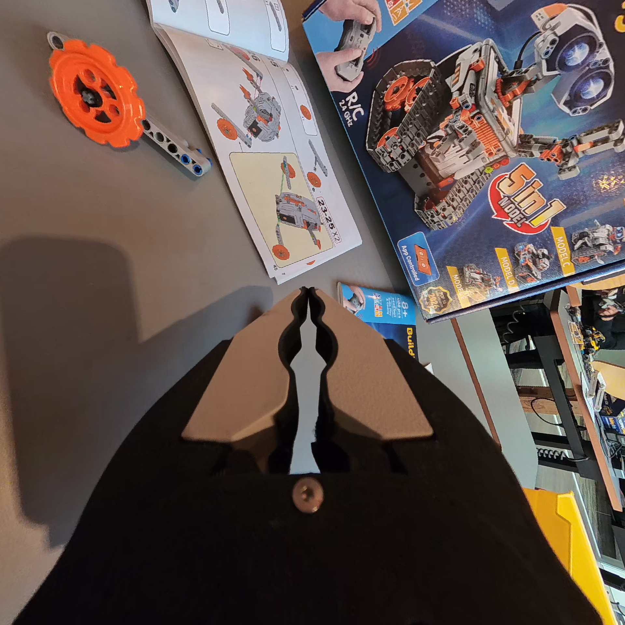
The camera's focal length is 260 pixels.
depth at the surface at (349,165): 11 inches.
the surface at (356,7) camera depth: 9 inches.
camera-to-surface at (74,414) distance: 5 inches.
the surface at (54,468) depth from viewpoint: 4 inches.
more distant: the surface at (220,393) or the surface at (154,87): The surface at (154,87).
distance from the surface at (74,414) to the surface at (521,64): 15 inches.
